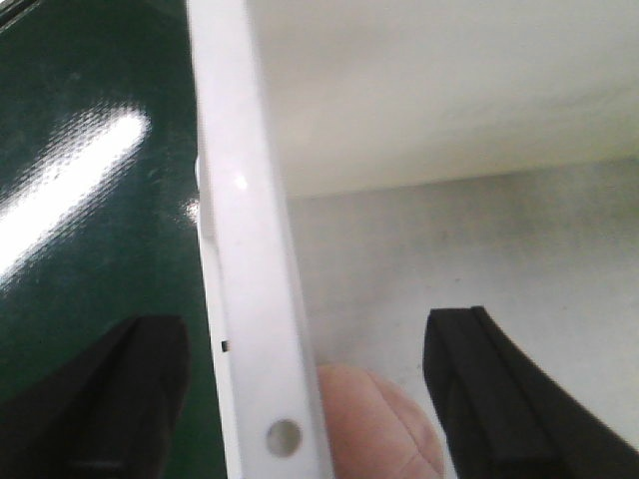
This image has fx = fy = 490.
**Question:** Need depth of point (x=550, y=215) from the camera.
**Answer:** That's 37.8 cm.

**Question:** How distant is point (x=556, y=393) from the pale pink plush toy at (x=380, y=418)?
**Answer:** Roughly 18.4 cm in a straight line.

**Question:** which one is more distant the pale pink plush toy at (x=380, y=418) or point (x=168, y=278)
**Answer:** The farther one is point (x=168, y=278).

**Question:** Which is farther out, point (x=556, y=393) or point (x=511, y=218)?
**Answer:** Point (x=511, y=218) is further.

